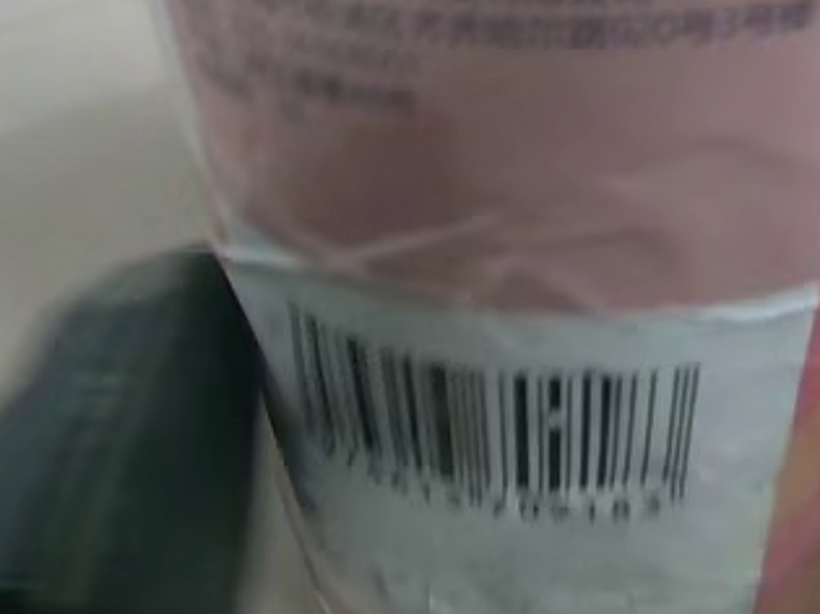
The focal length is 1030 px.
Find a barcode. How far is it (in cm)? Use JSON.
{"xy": [532, 435], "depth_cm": 6.3}
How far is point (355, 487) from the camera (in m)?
0.073
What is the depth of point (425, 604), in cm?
7.6
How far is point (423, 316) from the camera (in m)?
0.061
